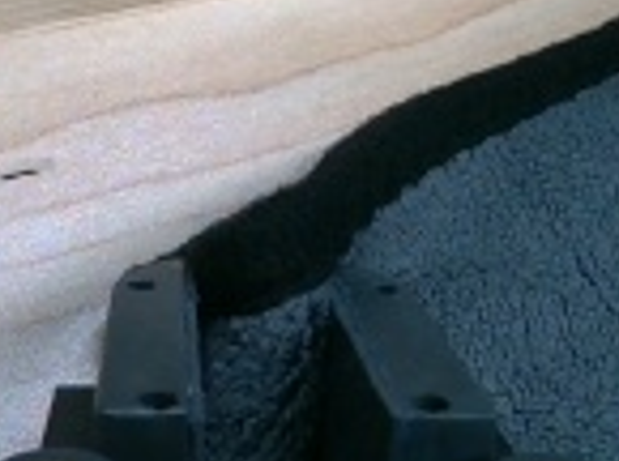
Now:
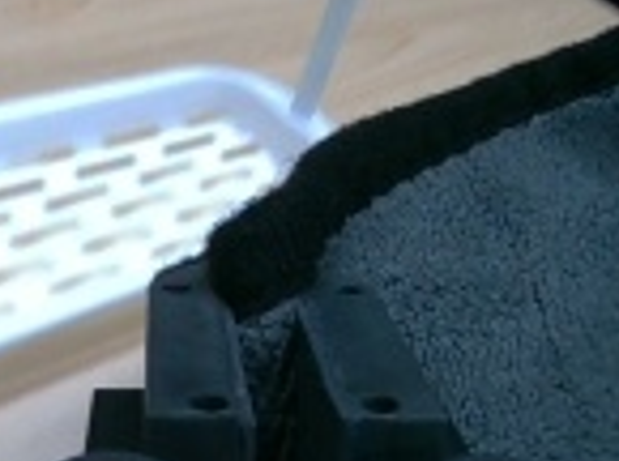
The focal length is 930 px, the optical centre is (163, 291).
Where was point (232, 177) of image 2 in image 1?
out of view
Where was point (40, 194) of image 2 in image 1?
out of view
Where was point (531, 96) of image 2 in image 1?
moved
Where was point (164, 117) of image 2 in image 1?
out of view
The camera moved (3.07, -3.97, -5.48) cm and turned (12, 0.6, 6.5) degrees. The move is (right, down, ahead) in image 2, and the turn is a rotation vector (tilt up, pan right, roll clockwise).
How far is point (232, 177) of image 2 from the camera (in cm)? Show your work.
Match in image 1: out of view, so can't triangulate
Depth by eye ≈ 27.6 cm
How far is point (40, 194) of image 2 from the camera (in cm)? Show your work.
Match in image 1: out of view, so can't triangulate
Depth by eye ≈ 24.8 cm
